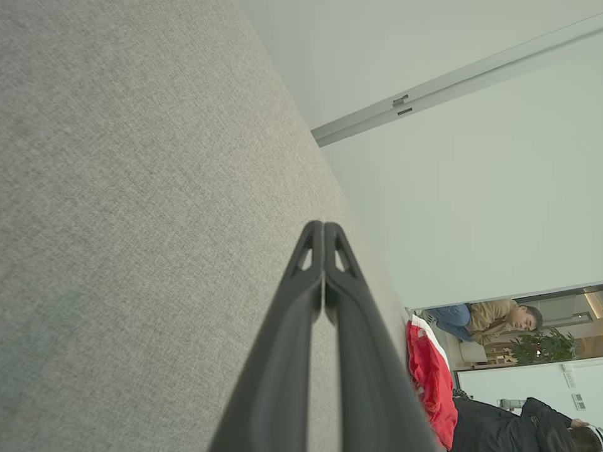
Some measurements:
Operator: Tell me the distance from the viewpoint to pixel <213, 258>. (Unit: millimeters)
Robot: 184mm
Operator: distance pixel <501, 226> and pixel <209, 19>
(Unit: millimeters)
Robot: 896mm
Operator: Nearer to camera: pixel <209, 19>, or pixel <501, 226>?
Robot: pixel <209, 19>
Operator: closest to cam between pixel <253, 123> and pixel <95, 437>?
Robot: pixel <95, 437>
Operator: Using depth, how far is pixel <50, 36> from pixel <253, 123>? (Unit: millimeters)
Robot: 140mm
